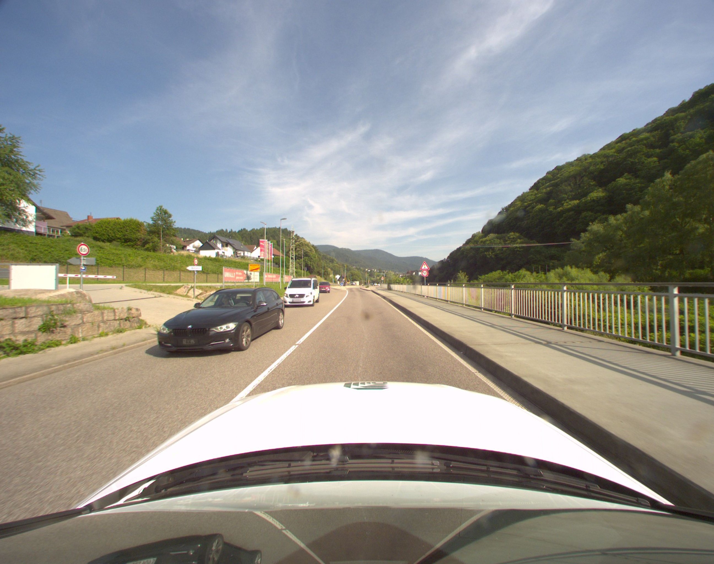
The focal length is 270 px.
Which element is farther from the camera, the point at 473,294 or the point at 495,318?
the point at 473,294

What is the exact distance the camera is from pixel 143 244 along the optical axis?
5750 cm

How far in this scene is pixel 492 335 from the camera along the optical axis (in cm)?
631

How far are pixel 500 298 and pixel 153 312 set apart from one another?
14.3 m

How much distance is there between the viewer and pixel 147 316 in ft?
34.6

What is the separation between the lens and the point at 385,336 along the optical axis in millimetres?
7209

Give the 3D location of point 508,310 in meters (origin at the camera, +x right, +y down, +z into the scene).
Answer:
(5.25, 1.07, 9.54)

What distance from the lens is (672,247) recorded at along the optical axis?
56.2m

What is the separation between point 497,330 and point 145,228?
2744 inches

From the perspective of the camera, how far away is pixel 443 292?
1736 centimetres

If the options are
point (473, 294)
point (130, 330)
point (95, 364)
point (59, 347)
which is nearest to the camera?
point (95, 364)

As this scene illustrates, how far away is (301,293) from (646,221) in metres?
76.7

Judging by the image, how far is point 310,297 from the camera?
17.1 meters

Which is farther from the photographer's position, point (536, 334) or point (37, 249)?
point (37, 249)

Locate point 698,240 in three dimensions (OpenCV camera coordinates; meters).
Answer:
(60.40, -7.07, 47.96)

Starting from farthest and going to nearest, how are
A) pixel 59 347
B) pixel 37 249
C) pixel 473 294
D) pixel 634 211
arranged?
pixel 634 211, pixel 37 249, pixel 473 294, pixel 59 347

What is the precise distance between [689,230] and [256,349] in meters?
79.1

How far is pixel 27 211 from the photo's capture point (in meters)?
36.7

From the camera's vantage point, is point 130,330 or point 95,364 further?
point 130,330

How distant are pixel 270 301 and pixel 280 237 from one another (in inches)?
919

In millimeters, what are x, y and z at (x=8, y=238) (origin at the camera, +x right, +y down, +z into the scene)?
(-44269, -5206, 33418)

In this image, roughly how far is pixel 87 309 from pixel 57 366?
2.83 m

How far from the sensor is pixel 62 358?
5.36m
